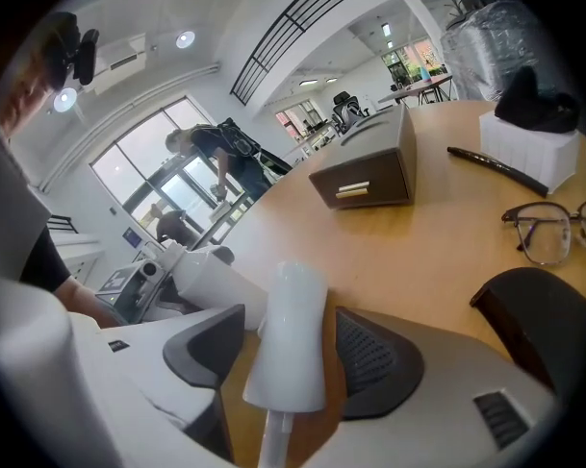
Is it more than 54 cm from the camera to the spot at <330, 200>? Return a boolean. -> false
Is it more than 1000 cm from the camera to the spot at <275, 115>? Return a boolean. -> false
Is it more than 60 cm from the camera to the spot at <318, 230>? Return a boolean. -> false
